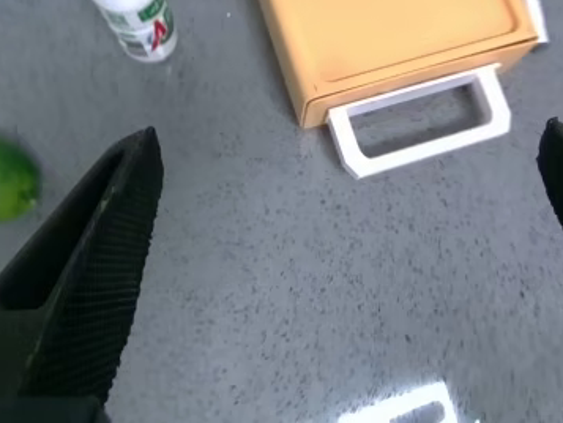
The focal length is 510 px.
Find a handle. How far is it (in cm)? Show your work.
Pixel: (363, 166)
Edges: (336, 146), (503, 99)
Size in the image = √((503 - 336)² + (146 - 99)²) = 173 px
True size ≈ 14.6 cm
Depth = focal length × true size / size in the image = 510 × 14.6 / 173 = 43.0 cm
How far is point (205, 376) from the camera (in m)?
0.40
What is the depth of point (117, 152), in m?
0.10
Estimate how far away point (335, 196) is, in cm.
43.7
